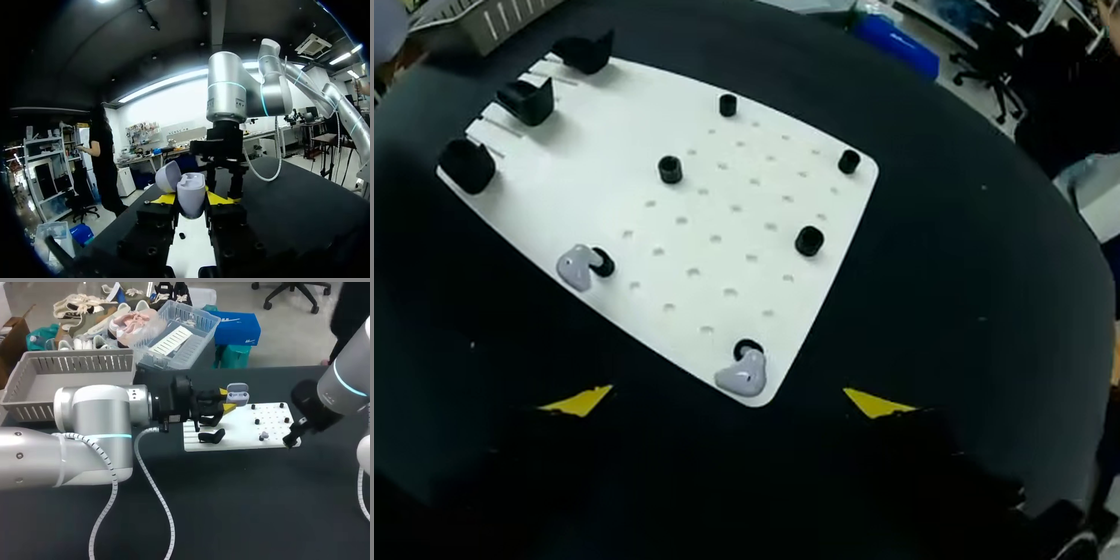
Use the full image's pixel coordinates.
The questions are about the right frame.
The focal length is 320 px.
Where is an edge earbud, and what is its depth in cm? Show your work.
Position in the image: (743, 377)
Edge pixels: (717, 372), (766, 372)
Size in pixels = 766 - 717 = 49 px
Real size ~ 1.7 cm
Distance = focal length * real size / size in pixels = 320 * 1.7 / 49 = 11.1 cm
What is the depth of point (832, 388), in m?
0.142
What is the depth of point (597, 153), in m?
0.172
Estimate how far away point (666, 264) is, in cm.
15.1
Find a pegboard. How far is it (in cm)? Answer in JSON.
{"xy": [705, 194], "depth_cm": 16.4}
